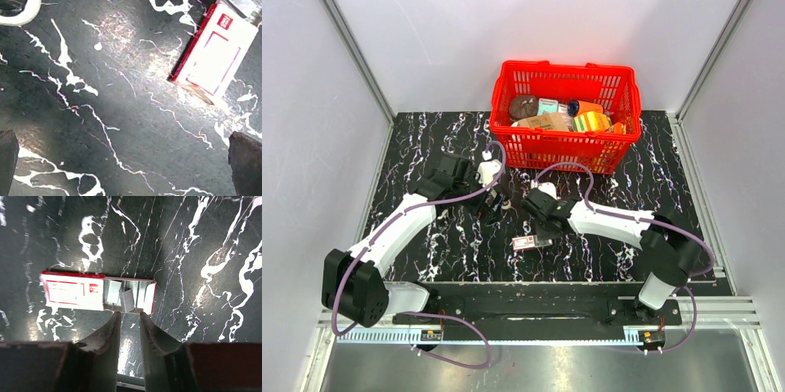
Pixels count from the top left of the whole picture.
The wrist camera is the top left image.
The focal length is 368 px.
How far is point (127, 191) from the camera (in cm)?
28.9
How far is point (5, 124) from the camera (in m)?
0.268
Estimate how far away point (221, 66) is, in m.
0.277
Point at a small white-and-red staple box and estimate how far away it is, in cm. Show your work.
Position in the image: (218, 48)
Edges: (209, 9), (254, 35)
Size in the image = sqrt((254 - 209)^2 + (35 - 9)^2) = 52 px
True size: about 4.0 cm
Depth = focal length * true size / size in the image = 368 * 4.0 / 52 = 28.3 cm
